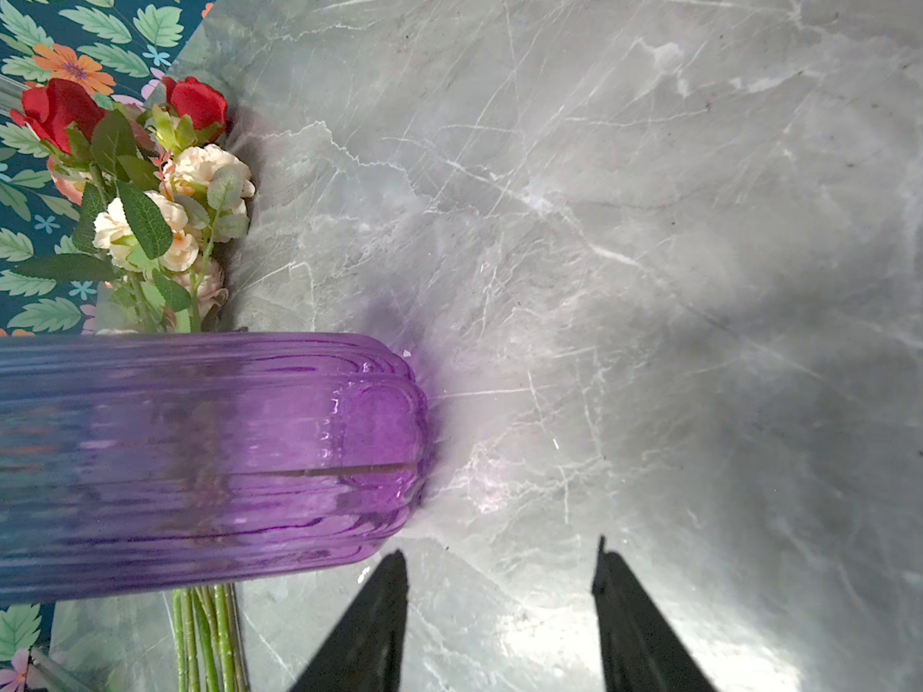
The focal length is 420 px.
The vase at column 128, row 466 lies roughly 5.5in from the fingertips.
